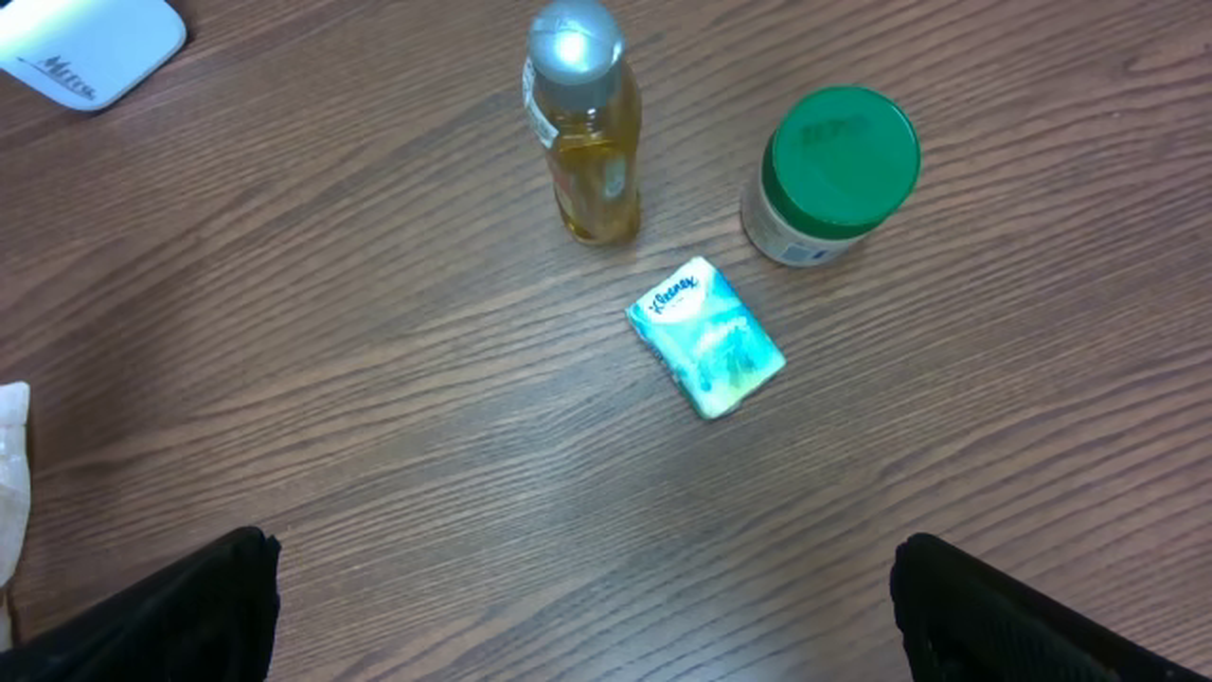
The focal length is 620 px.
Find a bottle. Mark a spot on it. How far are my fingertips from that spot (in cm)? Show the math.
Where the fingertips would meet: pixel (599, 564), depth: about 9.5 cm
Bottle: pixel (578, 82), depth: about 20.3 cm
Ahead = object depth - fingertip depth = 20.3 - 9.5 = 10.8 cm
Right of the fingertips: about -0.7 cm
Down from the fingertips: about -12.0 cm
Straight-line distance = sqrt(ahead^2 + right^2 + down^2) = sqrt(10.8^2 + (-0.7)^2 + (-12.0)^2) = 16.2 cm
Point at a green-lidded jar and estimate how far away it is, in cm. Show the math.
Pixel: (836, 179)
Opposite edges: (778, 128), (877, 227)
Apparent size = sqrt((877 - 778)^2 + (227 - 128)^2) = 140 px
Actual size: about 6.2 cm
Depth = focal length * actual size / apparent size = 620 * 6.2 / 140 = 27.5 cm
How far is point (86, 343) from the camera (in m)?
0.37
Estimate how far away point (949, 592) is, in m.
0.08
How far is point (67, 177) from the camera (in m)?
0.38
